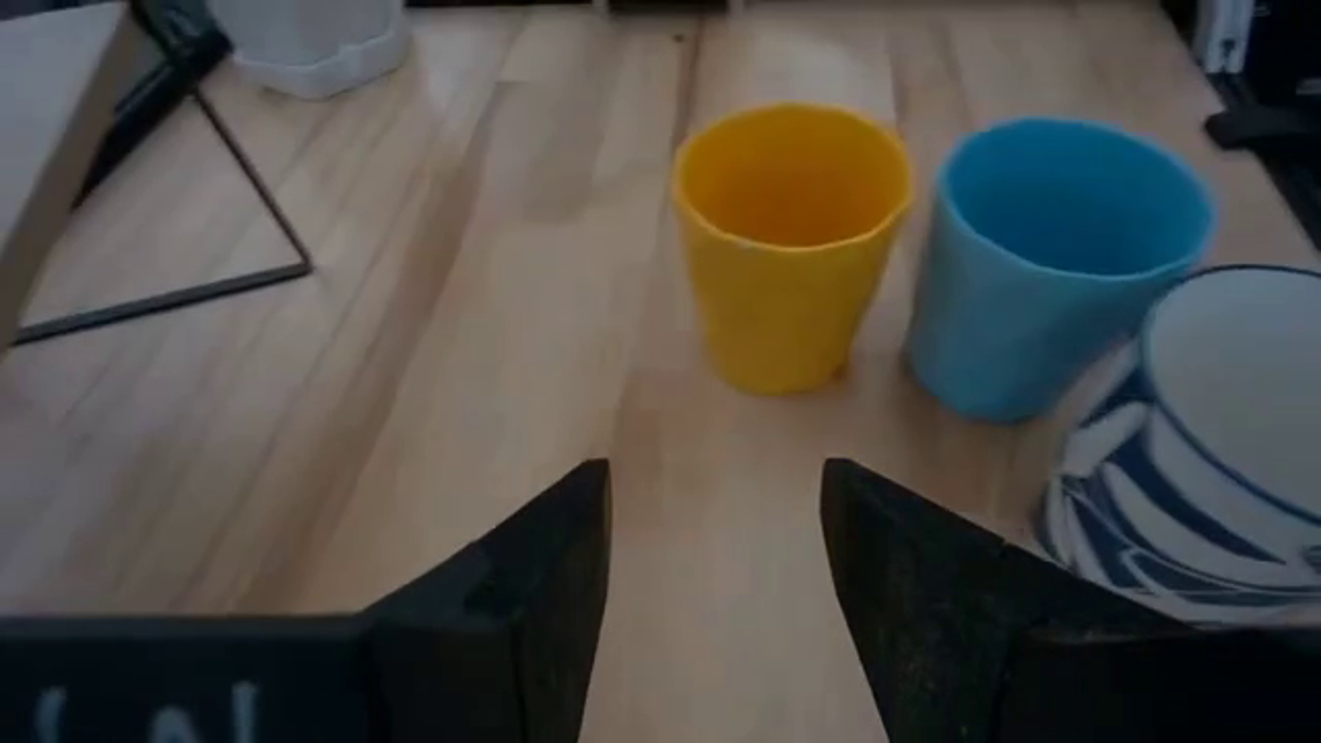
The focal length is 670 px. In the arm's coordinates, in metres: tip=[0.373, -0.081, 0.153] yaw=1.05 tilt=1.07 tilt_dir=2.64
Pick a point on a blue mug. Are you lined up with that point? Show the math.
Blue mug: at (1076, 213)
Going straight down, the gripper lands at: (716, 733)
Error right in the image ≈ 0.153 m
Error up in the image ≈ 0.167 m
Image right, in the arm's axes = (cos(yaw), sin(yaw)) = (cos(1.05), sin(1.05)) = (0.498, 0.867)
Image up, in the arm's axes = (-sin(yaw), cos(yaw)) = (-0.867, 0.498)
Move = error right × image right + error up × image up = 0.153 × (0.498, 0.867) + 0.167 × (-0.867, 0.498) = (-0.069, 0.216) m
Target = tip + move = (0.373, -0.081) + (-0.069, 0.216) = (0.304, 0.135) m
Length of the move = √((-0.069)² + 0.216²) = 0.227 m
Lined up (within 0.02 m)? 0.227 ≥ 0.02, so no
